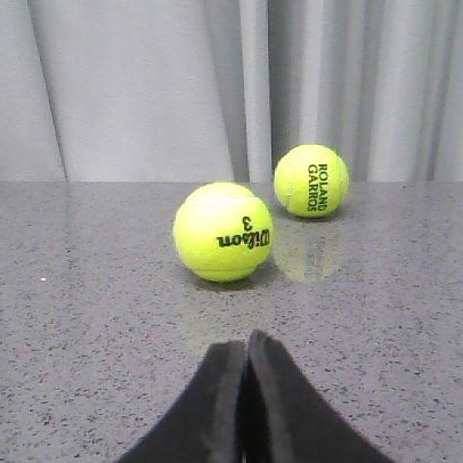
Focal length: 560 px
(1) Tell me the width of the Wilson tennis ball at (222,225) in the real world. (Unit: centimetres) Reply in plain English.
Solution: About 6.5cm, judging by the image.
(2) The Wilson tennis ball at (222,225) — depth, in centimetres? Reply in plain English.
Solution: Its depth is about 35.5cm.
